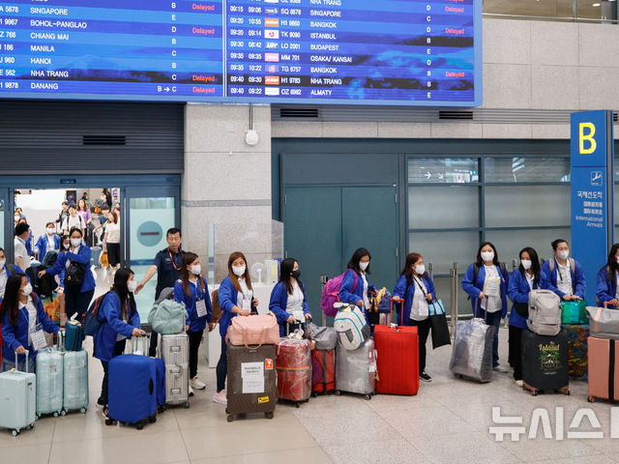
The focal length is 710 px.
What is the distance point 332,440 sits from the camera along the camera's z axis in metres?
5.84

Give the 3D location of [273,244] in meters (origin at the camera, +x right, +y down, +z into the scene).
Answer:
(-0.48, 0.16, 9.48)

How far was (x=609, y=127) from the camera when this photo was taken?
904 centimetres

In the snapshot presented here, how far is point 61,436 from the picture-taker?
19.6 feet

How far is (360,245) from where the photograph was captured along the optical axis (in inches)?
419

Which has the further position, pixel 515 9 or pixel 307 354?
pixel 515 9

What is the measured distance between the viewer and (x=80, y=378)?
6523 mm

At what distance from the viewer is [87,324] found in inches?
246

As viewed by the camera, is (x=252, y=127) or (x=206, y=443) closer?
(x=206, y=443)

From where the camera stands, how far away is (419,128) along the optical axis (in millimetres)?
10711

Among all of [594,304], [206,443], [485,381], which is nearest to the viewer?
[206,443]

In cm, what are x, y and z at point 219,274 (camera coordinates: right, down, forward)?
(-118, 55, 929)

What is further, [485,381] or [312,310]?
[312,310]

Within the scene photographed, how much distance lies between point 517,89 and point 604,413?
6012 mm

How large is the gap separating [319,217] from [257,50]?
8.40 ft

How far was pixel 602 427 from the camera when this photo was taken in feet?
20.0

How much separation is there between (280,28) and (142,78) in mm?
1982

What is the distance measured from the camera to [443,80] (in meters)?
10.4

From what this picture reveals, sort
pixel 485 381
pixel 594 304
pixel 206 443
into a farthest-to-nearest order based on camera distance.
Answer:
pixel 594 304 > pixel 485 381 > pixel 206 443

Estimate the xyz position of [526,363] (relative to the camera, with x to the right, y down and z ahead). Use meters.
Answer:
(2.18, 1.33, 7.16)

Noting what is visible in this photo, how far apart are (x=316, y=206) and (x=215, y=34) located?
283 cm

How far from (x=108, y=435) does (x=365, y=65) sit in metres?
6.21

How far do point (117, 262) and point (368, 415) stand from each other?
5040mm
